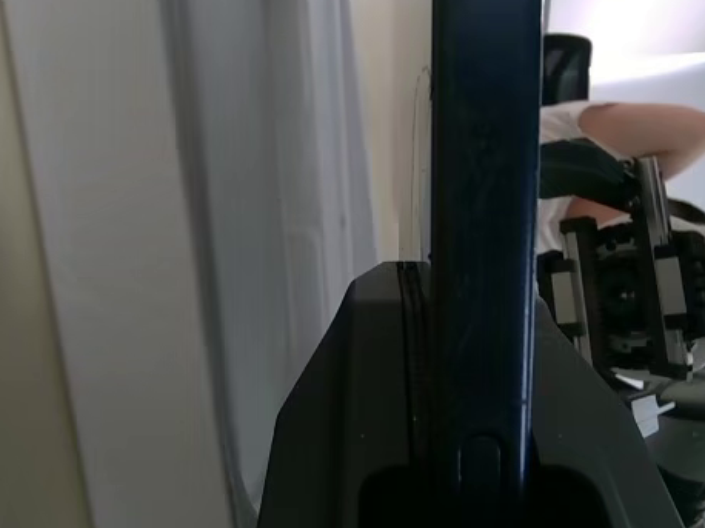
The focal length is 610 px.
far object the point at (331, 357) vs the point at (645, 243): point at (645, 243)
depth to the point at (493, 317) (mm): 57
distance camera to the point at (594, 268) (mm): 215
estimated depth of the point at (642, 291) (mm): 205
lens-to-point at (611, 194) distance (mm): 204
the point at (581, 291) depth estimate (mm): 216
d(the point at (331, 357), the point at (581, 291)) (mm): 167
